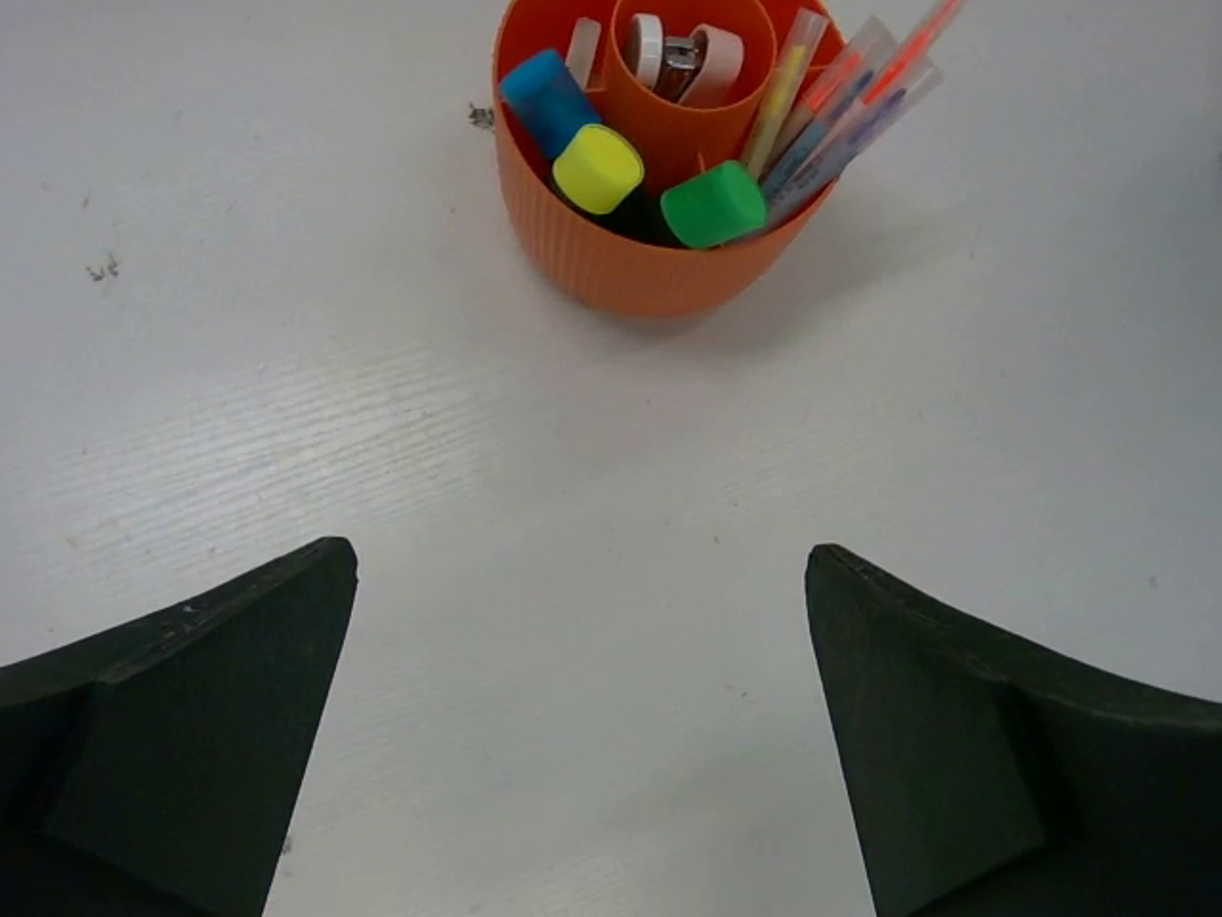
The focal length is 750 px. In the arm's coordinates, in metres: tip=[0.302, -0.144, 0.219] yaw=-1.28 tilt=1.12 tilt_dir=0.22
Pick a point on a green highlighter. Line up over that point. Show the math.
Green highlighter: at (718, 205)
Spot straight below the gripper: (530, 606)
Offset right in the picture ≈ 0.056 m
Offset up in the picture ≈ 0.131 m
Picture right, in the arm's axes = (cos(yaw), sin(yaw)) = (cos(-1.28), sin(-1.28)) = (0.287, -0.958)
Picture up, in the arm's axes = (-sin(yaw), cos(yaw)) = (0.958, 0.287)
Move = offset right × picture right + offset up × picture up = 0.056 × (0.287, -0.958) + 0.131 × (0.958, 0.287) = (0.142, -0.016) m
New position = tip + move = (0.302, -0.144) + (0.142, -0.016) = (0.444, -0.160) m
Length of the move = √(0.142² + (-0.016)²) = 0.143 m
Lined up before moving (within 0.02 m)? 0.143 ≥ 0.02, so no
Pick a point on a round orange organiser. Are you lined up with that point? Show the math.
Round orange organiser: at (621, 276)
Spot straight below the gripper: (530, 606)
Offset right in the picture ≈ 0.030 m
Offset up in the picture ≈ 0.132 m
Picture right, in the arm's axes = (cos(yaw), sin(yaw)) = (cos(-1.28), sin(-1.28)) = (0.287, -0.958)
Picture up, in the arm's axes = (-sin(yaw), cos(yaw)) = (0.958, 0.287)
Move = offset right × picture right + offset up × picture up = 0.030 × (0.287, -0.958) + 0.132 × (0.958, 0.287) = (0.135, 0.009) m
New position = tip + move = (0.302, -0.144) + (0.135, 0.009) = (0.437, -0.135) m
Length of the move = √(0.135² + 0.009²) = 0.135 m
Lined up (within 0.02 m)? 0.135 ≥ 0.02, so no
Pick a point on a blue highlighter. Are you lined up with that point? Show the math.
Blue highlighter: at (541, 90)
Spot straight below the gripper: (530, 606)
Offset right in the picture ≈ -0.007 m
Offset up in the picture ≈ 0.180 m
Picture right, in the arm's axes = (cos(yaw), sin(yaw)) = (cos(-1.28), sin(-1.28)) = (0.287, -0.958)
Picture up, in the arm's axes = (-sin(yaw), cos(yaw)) = (0.958, 0.287)
Move = offset right × picture right + offset up × picture up = -0.007 × (0.287, -0.958) + 0.180 × (0.958, 0.287) = (0.170, 0.058) m
New position = tip + move = (0.302, -0.144) + (0.170, 0.058) = (0.472, -0.086) m
Length of the move = √(0.170² + 0.058²) = 0.180 m
Lined up (within 0.02 m)? 0.180 ≥ 0.02, so no
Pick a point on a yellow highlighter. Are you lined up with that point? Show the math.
Yellow highlighter: at (795, 48)
Spot straight below the gripper: (530, 606)
Offset right in the picture ≈ 0.090 m
Offset up in the picture ≈ 0.208 m
Picture right, in the arm's axes = (cos(yaw), sin(yaw)) = (cos(-1.28), sin(-1.28)) = (0.287, -0.958)
Picture up, in the arm's axes = (-sin(yaw), cos(yaw)) = (0.958, 0.287)
Move = offset right × picture right + offset up × picture up = 0.090 × (0.287, -0.958) + 0.208 × (0.958, 0.287) = (0.225, -0.027) m
New position = tip + move = (0.302, -0.144) + (0.225, -0.027) = (0.527, -0.171) m
Length of the move = √(0.225² + (-0.027)²) = 0.227 m
Lined up (within 0.02 m)? 0.227 ≥ 0.02, so no
